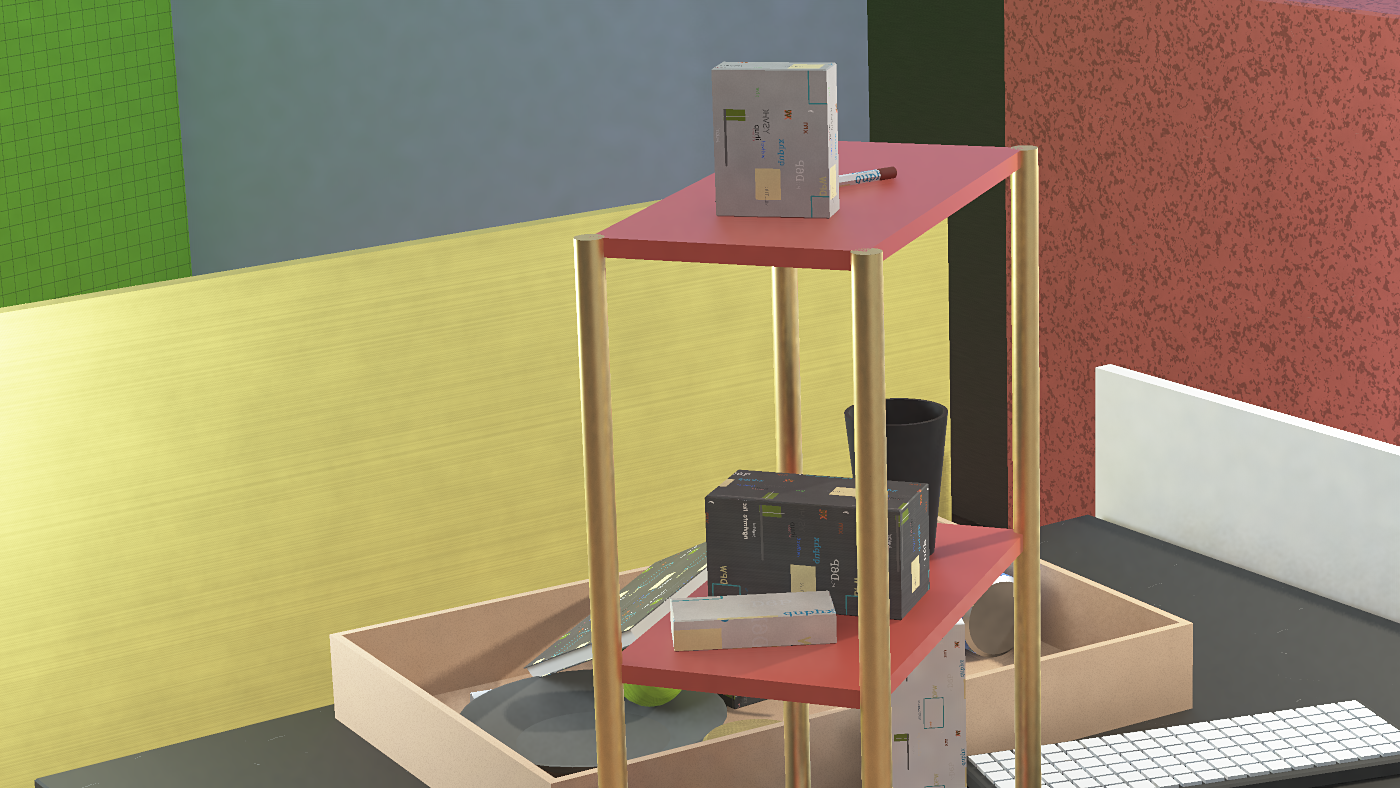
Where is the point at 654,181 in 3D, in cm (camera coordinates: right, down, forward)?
(-8.8, -41.0, 586.8)

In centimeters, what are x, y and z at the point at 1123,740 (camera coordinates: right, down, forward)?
(33.8, 27.6, 242.4)

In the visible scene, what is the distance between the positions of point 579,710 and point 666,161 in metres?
3.361

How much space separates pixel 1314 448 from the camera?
9.183ft

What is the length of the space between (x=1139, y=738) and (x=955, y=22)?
2.588 meters

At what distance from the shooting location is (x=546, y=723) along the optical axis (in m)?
2.530

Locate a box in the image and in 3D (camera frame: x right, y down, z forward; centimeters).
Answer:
(775, 139), at (4.5, -15.3, 182.4)

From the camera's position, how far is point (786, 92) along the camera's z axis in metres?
1.815

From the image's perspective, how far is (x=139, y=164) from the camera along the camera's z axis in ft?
21.586

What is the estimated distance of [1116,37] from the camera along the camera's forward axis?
12.954 ft

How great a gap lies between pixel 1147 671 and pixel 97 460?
3.088ft

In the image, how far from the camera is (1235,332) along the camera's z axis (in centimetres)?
385.5

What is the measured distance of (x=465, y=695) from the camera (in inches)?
102.83

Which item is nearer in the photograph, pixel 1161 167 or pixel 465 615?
pixel 465 615

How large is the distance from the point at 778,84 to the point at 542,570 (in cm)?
124.7

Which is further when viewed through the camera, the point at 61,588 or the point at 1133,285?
the point at 1133,285

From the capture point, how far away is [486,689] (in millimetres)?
2624

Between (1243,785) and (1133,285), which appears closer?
(1243,785)
